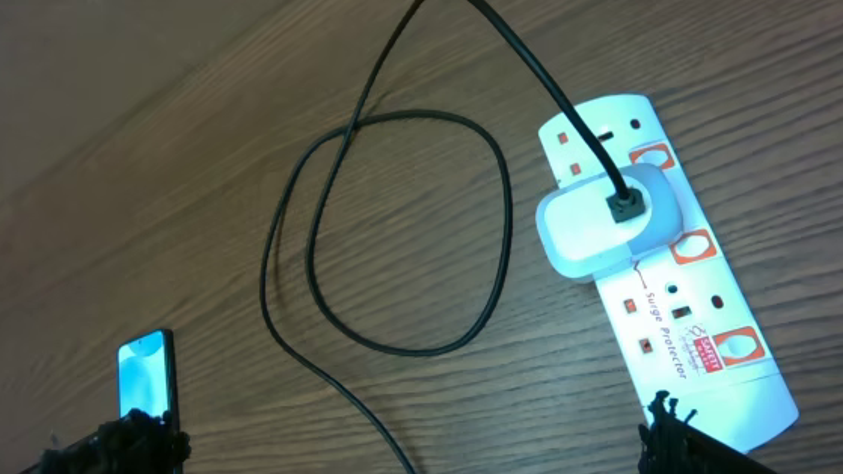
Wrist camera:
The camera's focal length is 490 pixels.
Would the hand remain short of the power strip located at [697, 353] following a 0.06 meters forward move along its axis? Answer yes or no.
Yes.
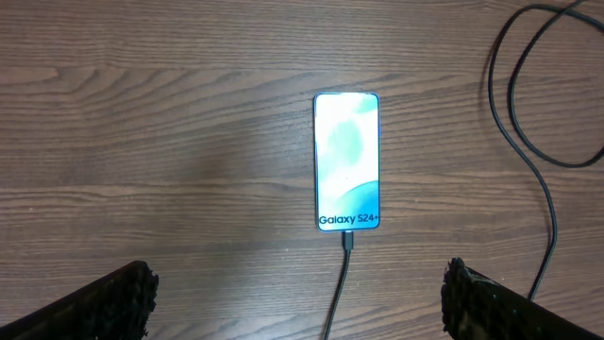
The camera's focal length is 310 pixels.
Would the hand remain short of the phone located at [346, 111] following a 0.4 meters forward move along its axis? Answer yes or no.
No.
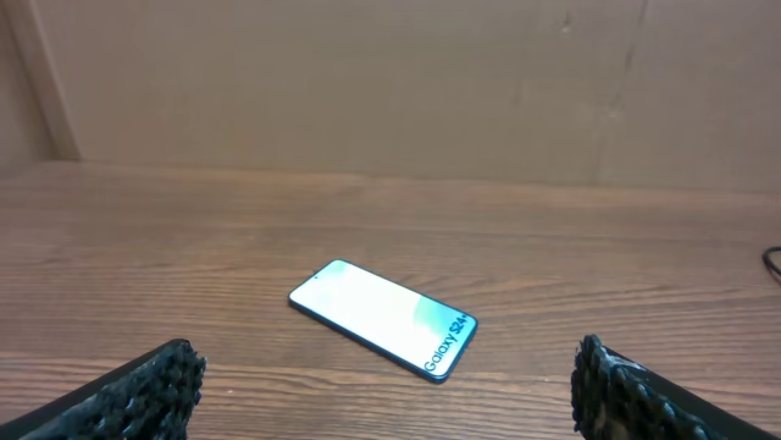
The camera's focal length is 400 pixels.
Would the hand remain short of the phone located at [410, 328] following a 0.4 meters forward move along its axis? Answer yes or no.
No.
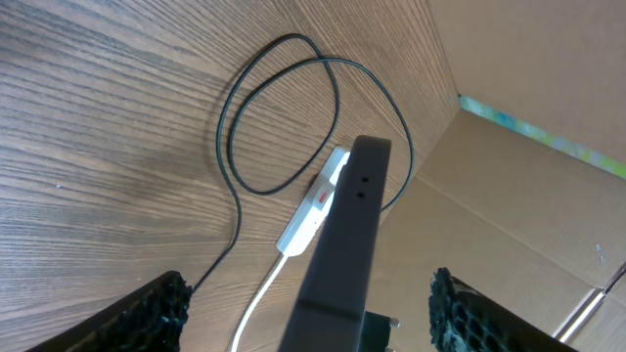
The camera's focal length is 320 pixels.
Would the hand remain short of the white adapter located at [309, 215] following a 0.2 meters forward move along its axis? Answer yes or no.
Yes.
